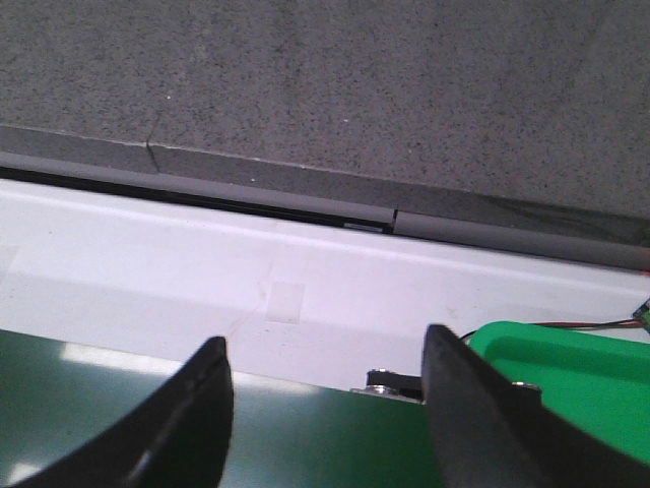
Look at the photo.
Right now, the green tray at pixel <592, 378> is 15 in from the gripper tips.
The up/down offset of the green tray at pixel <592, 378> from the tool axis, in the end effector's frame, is 7 in down.
